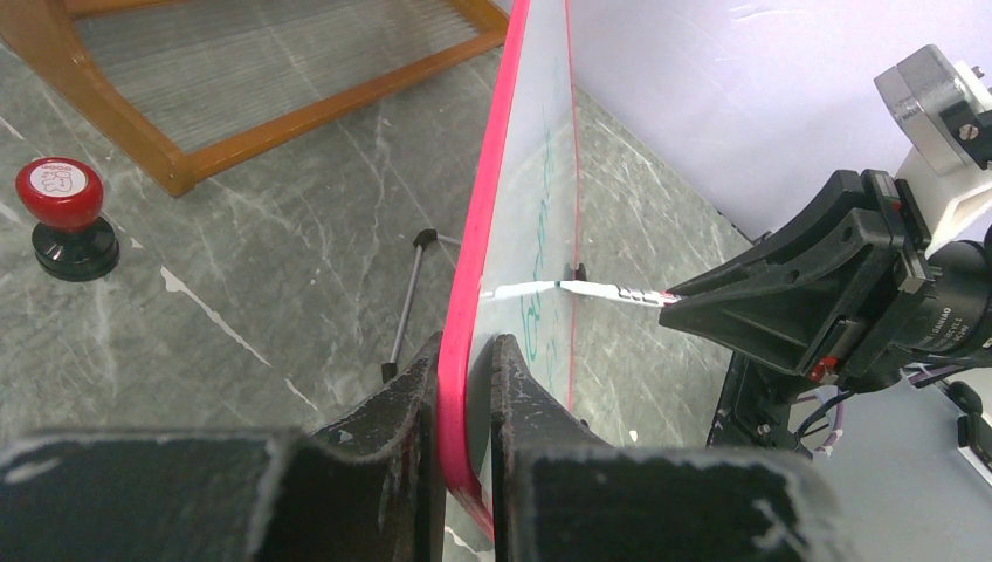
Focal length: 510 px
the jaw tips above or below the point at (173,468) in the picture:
above
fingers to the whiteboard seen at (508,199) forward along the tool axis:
0.033m
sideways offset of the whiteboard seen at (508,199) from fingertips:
0.010m right
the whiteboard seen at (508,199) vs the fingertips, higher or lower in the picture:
higher
